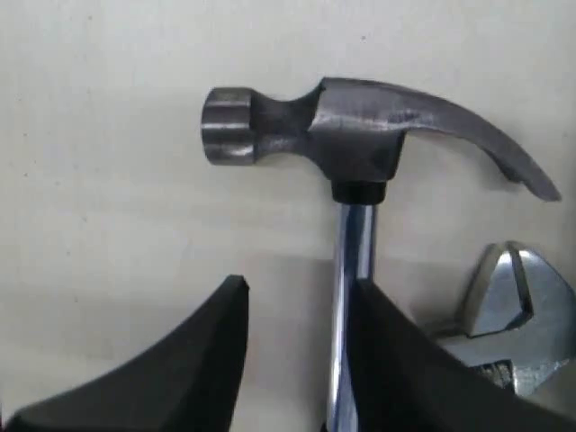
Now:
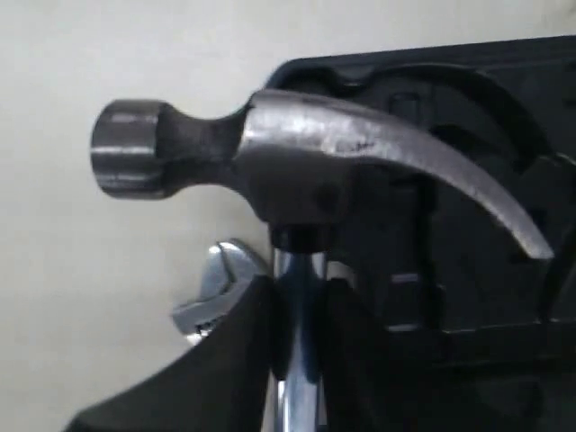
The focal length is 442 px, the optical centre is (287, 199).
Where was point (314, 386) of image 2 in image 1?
moved
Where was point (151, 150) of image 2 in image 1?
moved
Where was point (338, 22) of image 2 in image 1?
out of view
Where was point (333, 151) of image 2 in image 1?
moved
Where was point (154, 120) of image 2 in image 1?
moved
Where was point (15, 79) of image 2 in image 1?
out of view
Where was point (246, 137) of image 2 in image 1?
moved
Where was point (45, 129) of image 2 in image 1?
[245, 39]
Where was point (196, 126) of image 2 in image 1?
moved
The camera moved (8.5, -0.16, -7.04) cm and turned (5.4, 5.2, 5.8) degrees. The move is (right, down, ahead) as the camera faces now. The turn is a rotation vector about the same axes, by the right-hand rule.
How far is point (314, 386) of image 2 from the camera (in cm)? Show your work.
Same point in image 1: it moved, so can't triangulate
Depth ≈ 11.3 cm
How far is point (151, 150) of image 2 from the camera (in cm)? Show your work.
Same point in image 1: it moved, so can't triangulate
Depth ≈ 9.2 cm
